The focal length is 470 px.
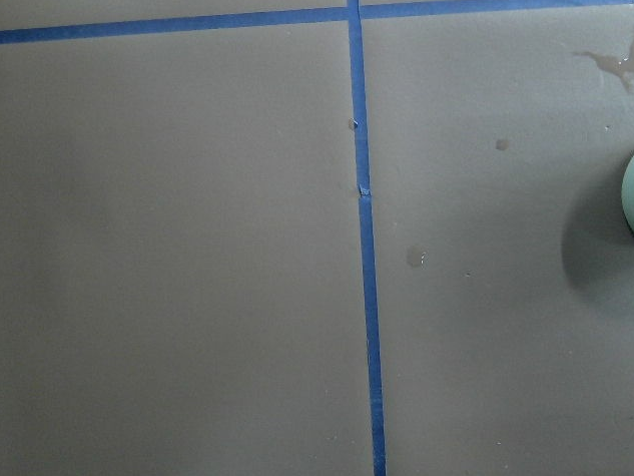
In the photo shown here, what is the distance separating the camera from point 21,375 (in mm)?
357

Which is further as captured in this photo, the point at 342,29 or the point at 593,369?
the point at 593,369

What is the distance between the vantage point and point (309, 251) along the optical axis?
354mm

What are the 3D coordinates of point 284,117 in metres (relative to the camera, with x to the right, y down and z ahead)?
(-0.024, -0.089, 0.347)

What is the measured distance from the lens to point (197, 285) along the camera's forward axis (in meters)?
0.355

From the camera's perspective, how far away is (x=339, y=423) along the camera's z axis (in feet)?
1.195

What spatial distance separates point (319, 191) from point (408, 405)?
0.180 metres

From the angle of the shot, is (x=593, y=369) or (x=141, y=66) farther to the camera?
(x=593, y=369)

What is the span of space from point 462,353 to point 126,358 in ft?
0.850

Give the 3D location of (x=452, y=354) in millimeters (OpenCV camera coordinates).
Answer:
(105, 90, 362)

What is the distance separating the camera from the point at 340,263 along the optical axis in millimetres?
355

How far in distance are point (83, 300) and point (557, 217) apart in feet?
1.201

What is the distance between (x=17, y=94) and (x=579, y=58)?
16.43 inches

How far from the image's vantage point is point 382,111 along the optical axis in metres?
0.348

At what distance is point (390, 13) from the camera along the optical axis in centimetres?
34.2

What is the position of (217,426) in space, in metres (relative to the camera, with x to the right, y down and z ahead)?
(-0.077, 0.147, 0.363)

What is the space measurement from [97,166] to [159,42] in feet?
0.335

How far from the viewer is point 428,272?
1.171ft

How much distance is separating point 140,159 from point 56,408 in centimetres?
20.3

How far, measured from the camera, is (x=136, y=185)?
0.348m
